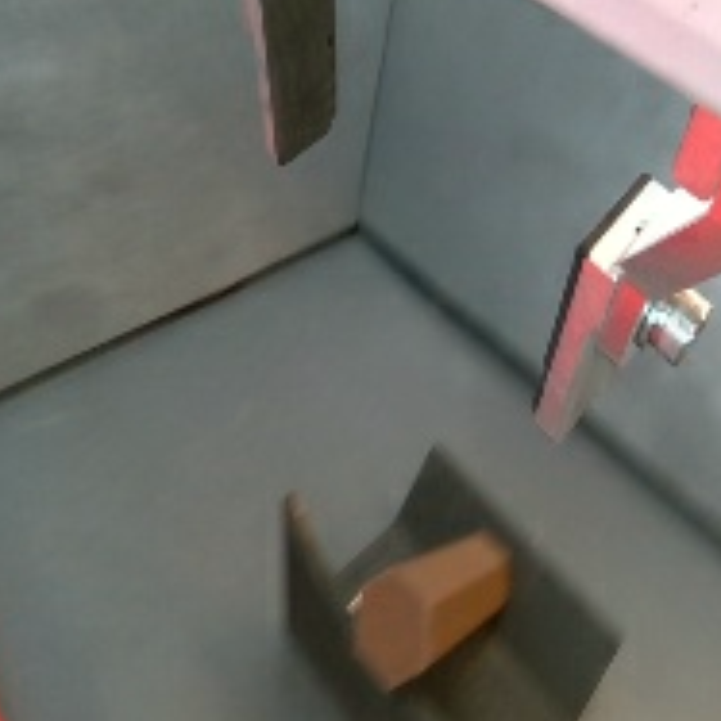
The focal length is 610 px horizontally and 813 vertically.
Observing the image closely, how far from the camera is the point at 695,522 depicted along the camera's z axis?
0.36 m

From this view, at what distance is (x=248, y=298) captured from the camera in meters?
0.47

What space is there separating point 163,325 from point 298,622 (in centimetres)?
22.2

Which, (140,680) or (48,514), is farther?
(48,514)

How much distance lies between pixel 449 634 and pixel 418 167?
1.134ft

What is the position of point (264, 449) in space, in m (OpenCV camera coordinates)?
(-0.059, 0.041, 0.376)

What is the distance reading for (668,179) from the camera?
409 mm

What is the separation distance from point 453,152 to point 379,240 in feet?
0.27

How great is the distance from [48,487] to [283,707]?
17.0 centimetres

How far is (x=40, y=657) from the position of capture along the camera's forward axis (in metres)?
0.29

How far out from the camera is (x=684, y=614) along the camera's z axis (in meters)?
0.32

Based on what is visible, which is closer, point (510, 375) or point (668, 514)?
point (668, 514)

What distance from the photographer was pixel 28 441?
1.200 ft

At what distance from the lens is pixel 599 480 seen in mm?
380

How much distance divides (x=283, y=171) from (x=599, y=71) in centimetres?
25.2

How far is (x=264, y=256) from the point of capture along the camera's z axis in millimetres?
481

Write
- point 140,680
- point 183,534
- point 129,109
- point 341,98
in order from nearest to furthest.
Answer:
point 140,680 < point 183,534 < point 129,109 < point 341,98

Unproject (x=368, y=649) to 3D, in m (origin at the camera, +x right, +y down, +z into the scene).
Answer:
(0.003, 0.081, 0.225)

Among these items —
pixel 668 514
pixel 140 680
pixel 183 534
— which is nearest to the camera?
pixel 140 680

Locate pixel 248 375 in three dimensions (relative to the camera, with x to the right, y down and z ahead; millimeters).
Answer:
(-76, 8, 415)

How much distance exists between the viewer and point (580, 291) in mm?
108

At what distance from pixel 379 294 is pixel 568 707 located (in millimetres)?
277

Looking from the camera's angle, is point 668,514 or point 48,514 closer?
point 48,514
